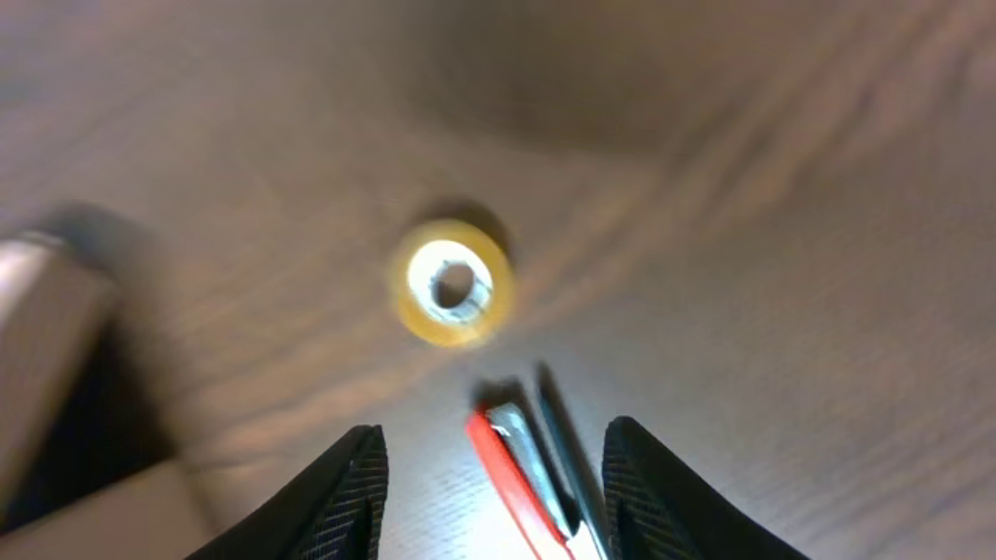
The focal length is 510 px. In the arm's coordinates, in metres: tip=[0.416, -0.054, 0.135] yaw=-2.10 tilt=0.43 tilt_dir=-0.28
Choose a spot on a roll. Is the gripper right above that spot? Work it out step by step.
Roll: pixel (452, 283)
Where the gripper would land: (530, 348)
Error right in the picture ~ -0.038 m
Error up in the picture ~ 0.031 m
Picture right, in the arm's axes = (cos(yaw), sin(yaw)) = (cos(-2.10), sin(-2.10)) = (-0.505, -0.863)
Picture up, in the arm's axes = (-sin(yaw), cos(yaw)) = (0.863, -0.505)
Move = error right * picture right + error up * picture up = -0.038 * (-0.505, -0.863) + 0.031 * (0.863, -0.505) = (0.046, 0.017) m
Goal = tip + move = (0.416, -0.054) + (0.046, 0.017) = (0.462, -0.037) m
Length of the move = sqrt(0.046**2 + 0.017**2) = 0.049 m
Lined up (within 0.02 m)? 0.049 >= 0.02, so no
